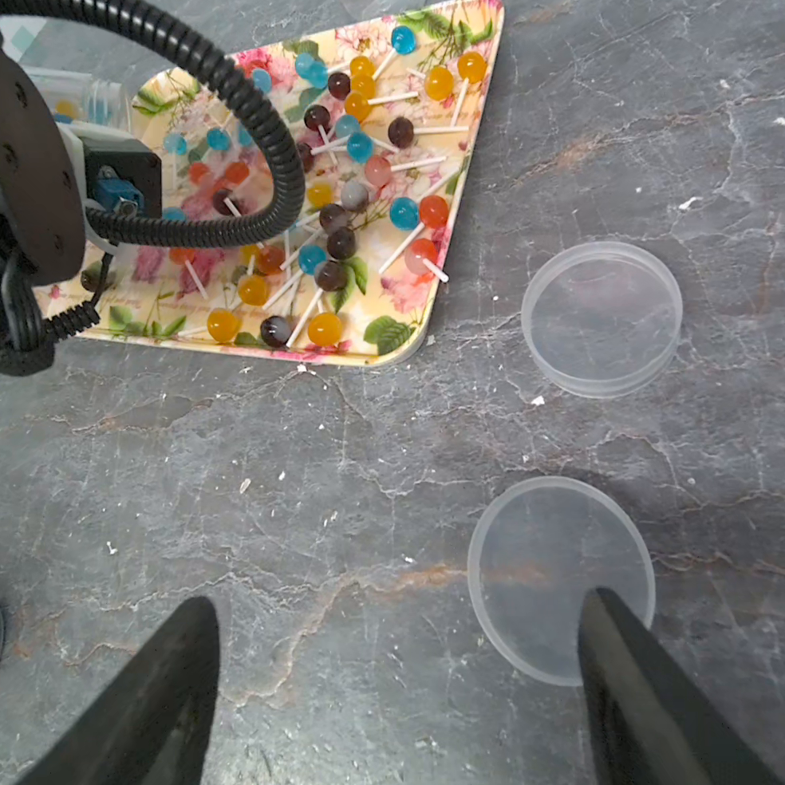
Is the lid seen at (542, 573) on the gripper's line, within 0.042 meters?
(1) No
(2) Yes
1
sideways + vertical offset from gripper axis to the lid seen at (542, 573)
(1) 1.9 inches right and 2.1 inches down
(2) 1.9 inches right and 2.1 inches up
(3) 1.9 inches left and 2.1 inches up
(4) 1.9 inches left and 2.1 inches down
1
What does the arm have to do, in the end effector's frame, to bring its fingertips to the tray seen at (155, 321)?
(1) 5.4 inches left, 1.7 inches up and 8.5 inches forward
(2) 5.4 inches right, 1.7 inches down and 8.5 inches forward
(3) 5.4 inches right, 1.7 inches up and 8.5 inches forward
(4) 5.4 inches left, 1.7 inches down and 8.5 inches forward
4
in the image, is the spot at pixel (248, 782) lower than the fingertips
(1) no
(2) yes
2
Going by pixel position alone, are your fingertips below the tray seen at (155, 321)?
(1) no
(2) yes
2
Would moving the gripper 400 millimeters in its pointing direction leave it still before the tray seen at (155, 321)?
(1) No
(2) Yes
1
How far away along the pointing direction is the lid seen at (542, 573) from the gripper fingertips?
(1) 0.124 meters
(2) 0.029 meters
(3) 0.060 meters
3
